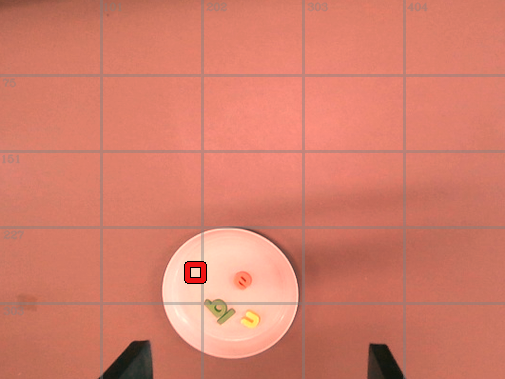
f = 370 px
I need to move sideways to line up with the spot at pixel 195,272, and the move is 12.4 cm left.
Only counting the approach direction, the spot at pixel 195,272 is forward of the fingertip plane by 38.4 cm.
